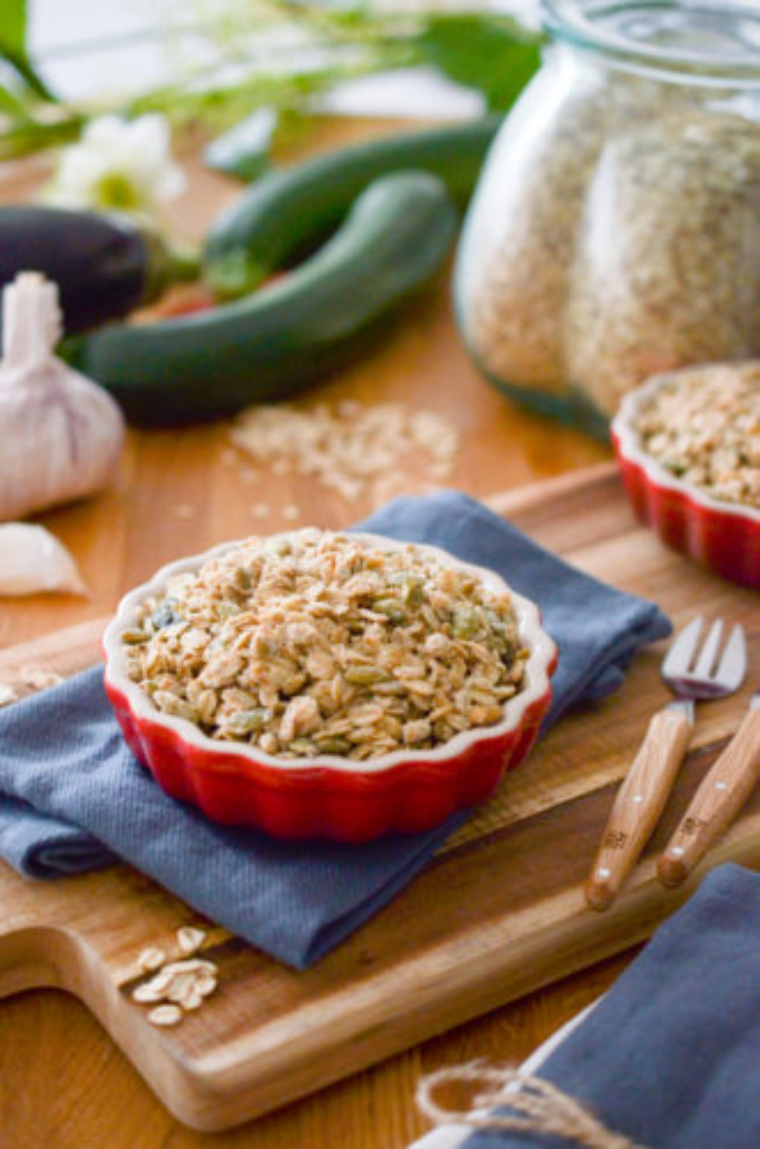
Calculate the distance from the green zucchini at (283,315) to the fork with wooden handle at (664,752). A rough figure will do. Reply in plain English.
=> Roughly 0.30 m.
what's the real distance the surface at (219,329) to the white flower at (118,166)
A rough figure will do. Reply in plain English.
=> Roughly 0.14 m.
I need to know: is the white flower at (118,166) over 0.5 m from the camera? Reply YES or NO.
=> YES
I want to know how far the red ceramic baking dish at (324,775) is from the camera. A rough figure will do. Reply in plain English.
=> Close to 0.57 m.
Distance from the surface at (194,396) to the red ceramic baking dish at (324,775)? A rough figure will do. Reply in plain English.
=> I get 0.29 m.
